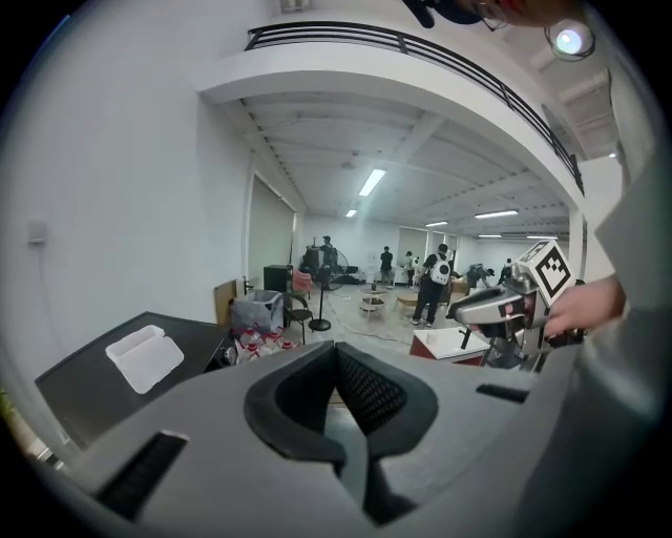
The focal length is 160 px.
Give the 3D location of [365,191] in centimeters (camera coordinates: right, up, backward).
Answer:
(65.7, 146.6, -299.5)

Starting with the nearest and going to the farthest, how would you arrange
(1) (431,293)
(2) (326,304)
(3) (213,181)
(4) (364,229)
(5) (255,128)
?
(3) (213,181)
(5) (255,128)
(1) (431,293)
(2) (326,304)
(4) (364,229)

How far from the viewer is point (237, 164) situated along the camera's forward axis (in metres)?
1.55

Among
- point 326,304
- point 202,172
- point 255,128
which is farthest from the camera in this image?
point 326,304

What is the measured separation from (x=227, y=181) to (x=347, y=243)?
4203 millimetres

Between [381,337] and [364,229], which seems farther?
[364,229]

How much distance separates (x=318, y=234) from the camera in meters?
5.37

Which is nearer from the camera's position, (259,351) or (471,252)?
(259,351)

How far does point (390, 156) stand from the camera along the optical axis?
82.93 inches

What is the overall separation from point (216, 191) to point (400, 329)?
11.812ft

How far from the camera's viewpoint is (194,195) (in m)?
1.01

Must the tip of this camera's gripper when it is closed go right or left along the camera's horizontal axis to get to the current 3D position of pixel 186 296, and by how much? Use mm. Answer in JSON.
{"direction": "left", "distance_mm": 1226}

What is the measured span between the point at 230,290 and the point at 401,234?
5109mm

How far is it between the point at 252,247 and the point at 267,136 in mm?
1777

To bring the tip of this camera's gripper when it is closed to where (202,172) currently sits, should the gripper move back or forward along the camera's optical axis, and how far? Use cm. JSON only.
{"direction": "forward", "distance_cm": 92.2}

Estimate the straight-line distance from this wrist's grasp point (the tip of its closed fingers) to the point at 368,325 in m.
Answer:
3.27

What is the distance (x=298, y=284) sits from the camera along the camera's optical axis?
14.646 feet

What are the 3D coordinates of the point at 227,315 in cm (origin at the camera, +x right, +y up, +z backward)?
(-124.6, -60.5, -162.1)

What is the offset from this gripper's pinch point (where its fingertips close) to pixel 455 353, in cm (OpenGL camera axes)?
(96.5, -65.9, -87.5)

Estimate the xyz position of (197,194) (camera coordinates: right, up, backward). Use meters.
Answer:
(-1.153, 0.594, -1.046)

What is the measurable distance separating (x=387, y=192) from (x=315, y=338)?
3.69m

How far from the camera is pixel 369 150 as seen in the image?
2.05 metres

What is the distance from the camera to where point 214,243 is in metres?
1.39

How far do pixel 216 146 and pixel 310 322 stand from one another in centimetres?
299.4

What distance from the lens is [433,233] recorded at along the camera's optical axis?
16.378 ft

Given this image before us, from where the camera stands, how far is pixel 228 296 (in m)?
1.64

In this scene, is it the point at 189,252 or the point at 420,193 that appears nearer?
the point at 189,252
